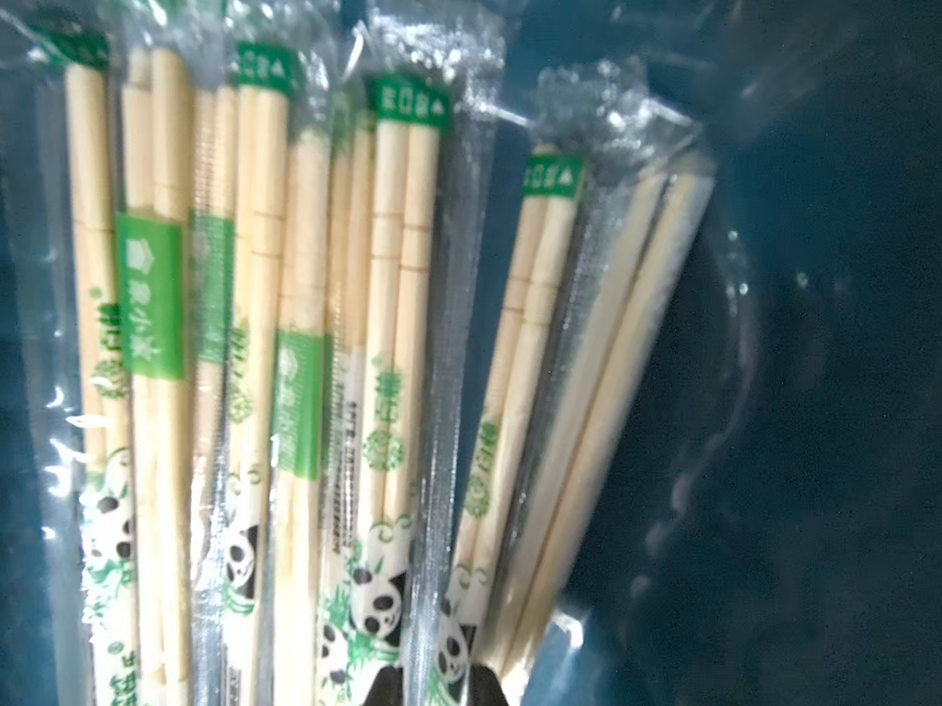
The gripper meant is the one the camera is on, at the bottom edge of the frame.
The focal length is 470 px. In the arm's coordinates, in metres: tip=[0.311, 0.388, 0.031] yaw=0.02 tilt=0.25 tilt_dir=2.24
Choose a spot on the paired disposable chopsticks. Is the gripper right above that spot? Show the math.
Paired disposable chopsticks: pixel (455, 625)
Spot straight below the gripper: (438, 671)
Offset right in the image ≈ 0.003 m
Offset up in the image ≈ 0.011 m
Image right, in the arm's axes = (cos(yaw), sin(yaw)) = (cos(0.02), sin(0.02)) = (1.000, 0.020)
Image up, in the arm's axes = (-sin(yaw), cos(yaw)) = (-0.020, 1.000)
Move = offset right * image right + offset up * image up = 0.003 * (1.000, 0.020) + 0.011 * (-0.020, 1.000) = (0.003, 0.011) m
New position = tip + move = (0.311, 0.388) + (0.003, 0.011) = (0.314, 0.399) m
Distance to move = sqrt(0.003^2 + 0.011^2) = 0.011 m
Lined up (within 0.02 m)? 0.011 < 0.02, so yes
